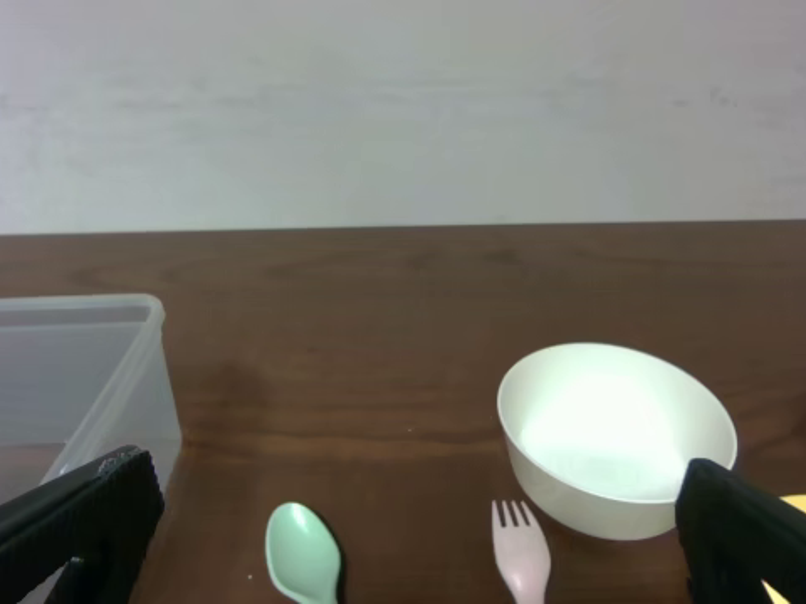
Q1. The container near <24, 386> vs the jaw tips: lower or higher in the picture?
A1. Higher

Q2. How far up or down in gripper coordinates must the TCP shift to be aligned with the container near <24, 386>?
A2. Down: 105 mm

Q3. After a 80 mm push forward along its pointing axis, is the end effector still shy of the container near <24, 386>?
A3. Yes

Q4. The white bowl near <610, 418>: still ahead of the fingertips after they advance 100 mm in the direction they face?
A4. Yes

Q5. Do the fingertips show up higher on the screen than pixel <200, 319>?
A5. No

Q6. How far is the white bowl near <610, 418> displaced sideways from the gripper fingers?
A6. Right: 122 mm

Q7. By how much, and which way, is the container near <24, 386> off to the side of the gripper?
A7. Left: 226 mm

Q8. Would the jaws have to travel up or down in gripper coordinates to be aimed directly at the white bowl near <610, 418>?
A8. Down

